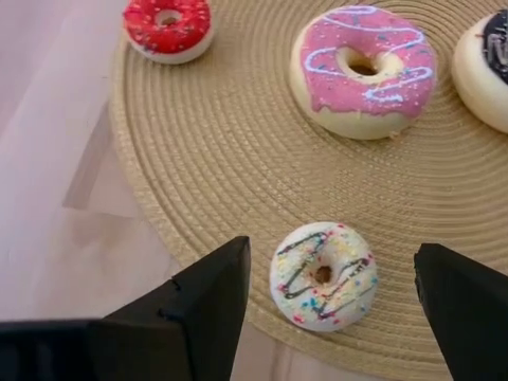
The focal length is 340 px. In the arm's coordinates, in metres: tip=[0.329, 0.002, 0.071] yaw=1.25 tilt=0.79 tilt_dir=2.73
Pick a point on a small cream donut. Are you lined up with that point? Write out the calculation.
Small cream donut: pixel (322, 276)
Where the gripper would land, going straight down: (319, 280)
Gap right in the picture ≈ 0.001 m
Gap up in the picture ≈ 0.003 m
Picture right, in the arm's axes = (cos(yaw), sin(yaw)) = (cos(1.25), sin(1.25)) = (0.315, 0.949)
Picture up, in the arm's axes = (-sin(yaw), cos(yaw)) = (-0.949, 0.315)
Move = gap right · picture right + gap up · picture up = 0.001 · (0.315, 0.949) + 0.003 · (-0.949, 0.315) = (-0.003, 0.002) m
Goal = tip + move = (0.329, 0.002) + (-0.003, 0.002) = (0.326, 0.004) m
Length of the move = √((-0.003)² + 0.002²) = 0.004 m
Lined up (within 0.02 m)? 0.004 < 0.02, so yes
